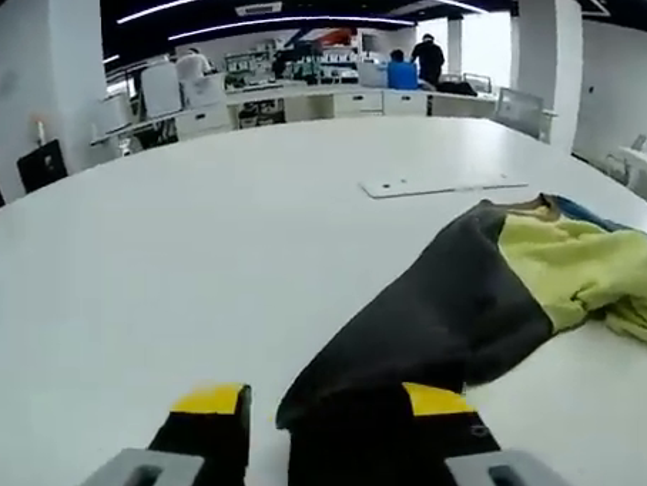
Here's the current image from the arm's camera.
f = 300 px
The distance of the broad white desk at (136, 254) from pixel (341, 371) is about 0.283 m.
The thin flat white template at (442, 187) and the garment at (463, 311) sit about 0.259 m from each other.
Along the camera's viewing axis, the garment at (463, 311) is 0.194 m out.
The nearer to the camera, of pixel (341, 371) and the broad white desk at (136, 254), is pixel (341, 371).
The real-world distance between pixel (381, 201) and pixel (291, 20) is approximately 6.916 m.
